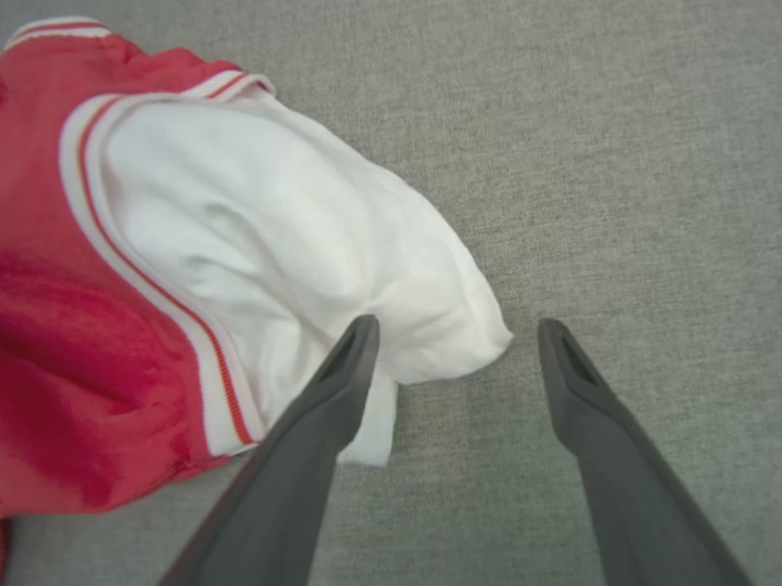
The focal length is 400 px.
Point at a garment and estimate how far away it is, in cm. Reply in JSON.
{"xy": [166, 234], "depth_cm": 9.8}
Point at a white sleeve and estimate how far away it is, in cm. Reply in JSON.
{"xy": [278, 226], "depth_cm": 9.7}
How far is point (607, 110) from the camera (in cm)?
12.5
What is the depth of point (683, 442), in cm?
10.9
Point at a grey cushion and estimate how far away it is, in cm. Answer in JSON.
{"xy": [683, 159], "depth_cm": 12.0}
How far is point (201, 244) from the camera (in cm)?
9.9
